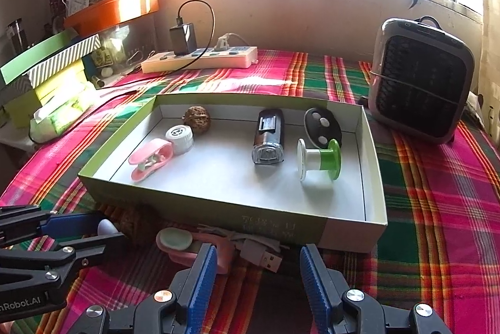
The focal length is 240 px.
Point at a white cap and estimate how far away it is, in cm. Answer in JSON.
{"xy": [179, 135], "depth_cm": 22.1}
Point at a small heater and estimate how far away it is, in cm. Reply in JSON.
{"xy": [423, 68], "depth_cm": 17.6}
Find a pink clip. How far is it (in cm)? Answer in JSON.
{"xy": [149, 158], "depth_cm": 20.3}
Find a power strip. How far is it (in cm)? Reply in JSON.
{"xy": [242, 57], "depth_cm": 38.6}
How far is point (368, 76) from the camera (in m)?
0.38
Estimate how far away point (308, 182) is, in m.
0.20
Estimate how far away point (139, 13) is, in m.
0.43
